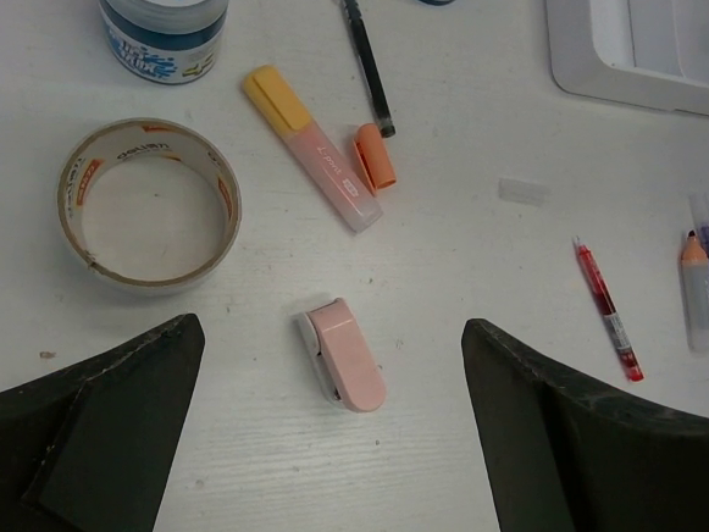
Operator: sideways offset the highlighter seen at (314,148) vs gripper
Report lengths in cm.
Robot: left: 1.6 cm
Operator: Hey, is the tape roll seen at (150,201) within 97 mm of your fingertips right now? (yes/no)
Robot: no
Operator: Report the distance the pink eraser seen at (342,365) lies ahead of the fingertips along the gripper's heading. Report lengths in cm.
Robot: 4.5 cm
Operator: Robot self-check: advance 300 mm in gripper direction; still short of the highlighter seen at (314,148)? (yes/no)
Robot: no
